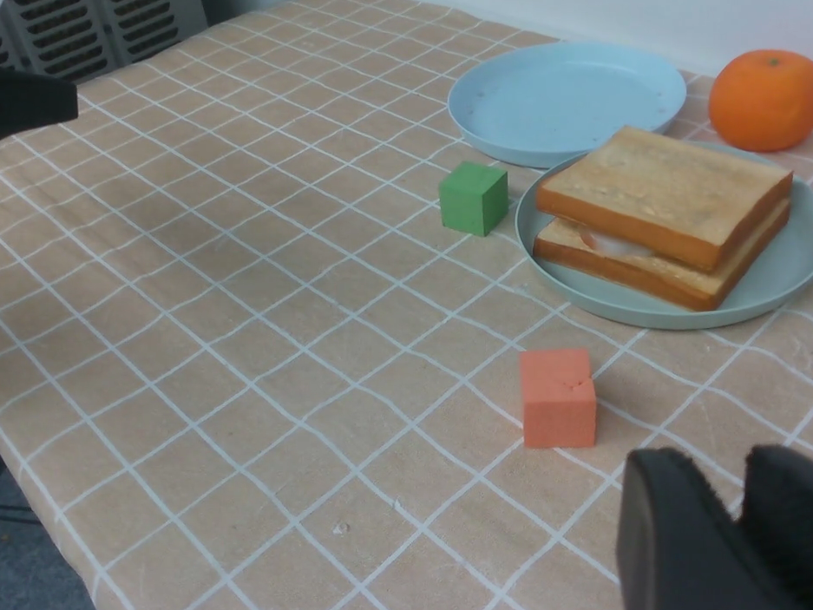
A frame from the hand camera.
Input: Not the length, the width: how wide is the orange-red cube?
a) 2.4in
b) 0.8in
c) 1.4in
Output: c
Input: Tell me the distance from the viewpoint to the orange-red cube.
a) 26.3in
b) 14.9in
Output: b
